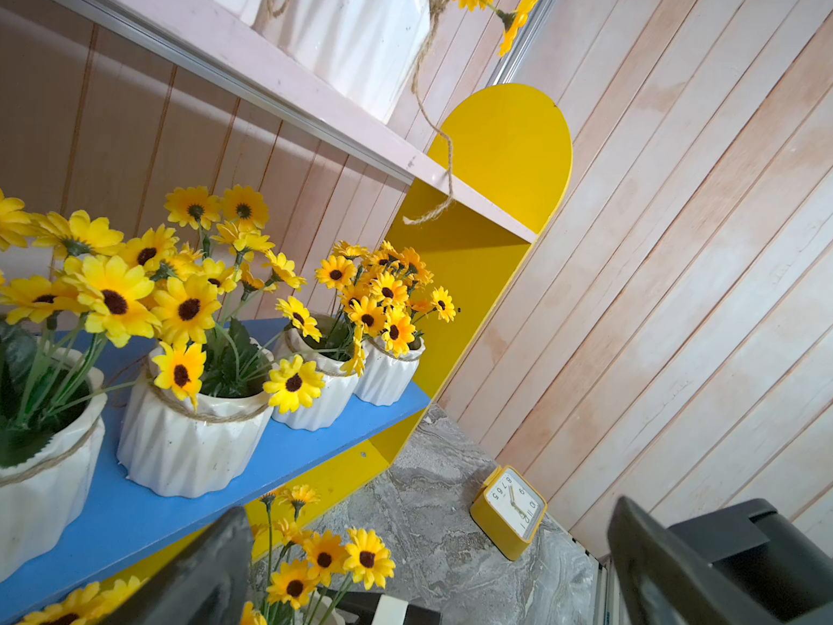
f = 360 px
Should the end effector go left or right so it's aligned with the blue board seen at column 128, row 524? left
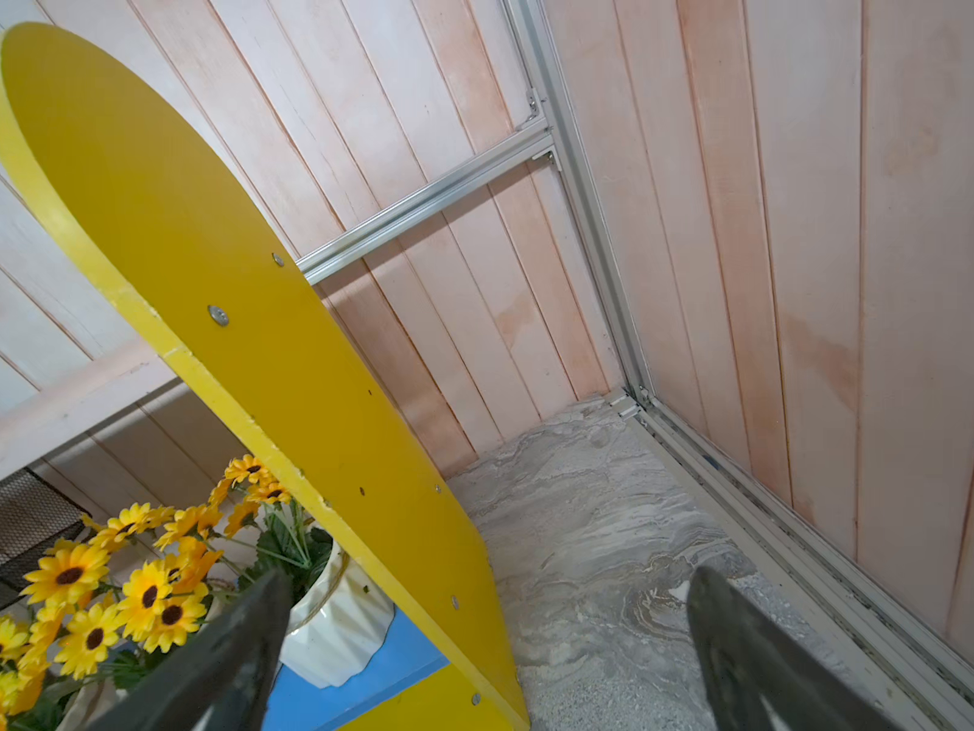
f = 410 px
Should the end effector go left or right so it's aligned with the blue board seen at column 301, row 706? left
